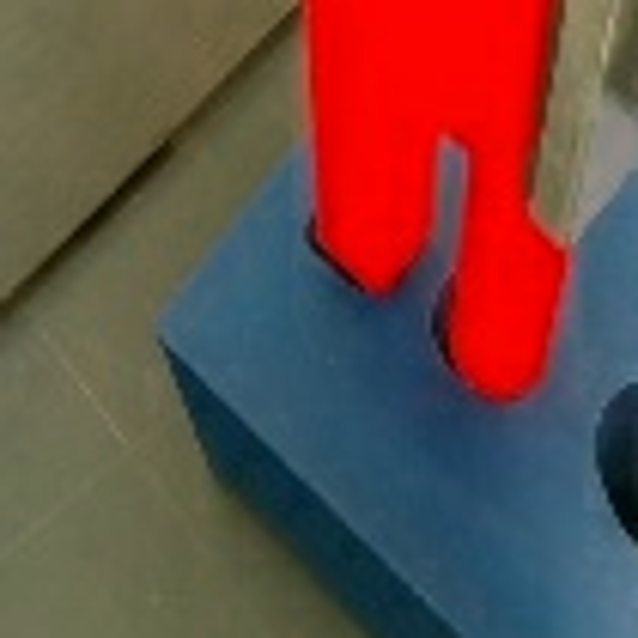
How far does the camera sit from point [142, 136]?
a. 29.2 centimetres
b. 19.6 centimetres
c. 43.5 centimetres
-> a
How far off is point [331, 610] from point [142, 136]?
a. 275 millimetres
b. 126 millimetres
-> b
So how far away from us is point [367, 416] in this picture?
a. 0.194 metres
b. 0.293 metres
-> a
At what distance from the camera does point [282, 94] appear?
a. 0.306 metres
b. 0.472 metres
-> a
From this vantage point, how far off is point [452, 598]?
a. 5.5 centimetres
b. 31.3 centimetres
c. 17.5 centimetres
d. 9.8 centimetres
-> c
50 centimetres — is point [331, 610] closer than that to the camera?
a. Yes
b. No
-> a
